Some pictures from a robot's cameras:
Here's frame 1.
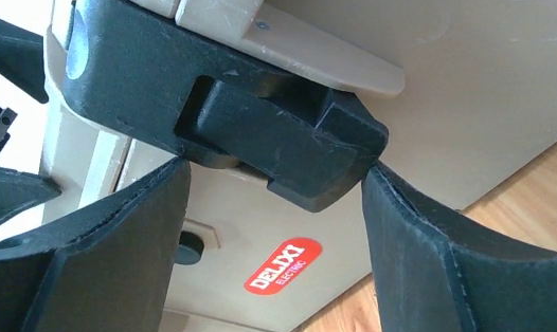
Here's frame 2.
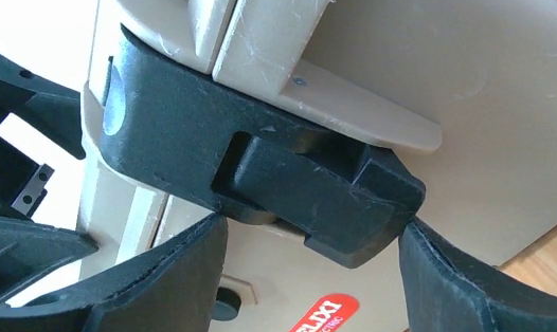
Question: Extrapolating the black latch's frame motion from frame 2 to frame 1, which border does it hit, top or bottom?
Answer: top

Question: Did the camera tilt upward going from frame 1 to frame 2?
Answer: yes

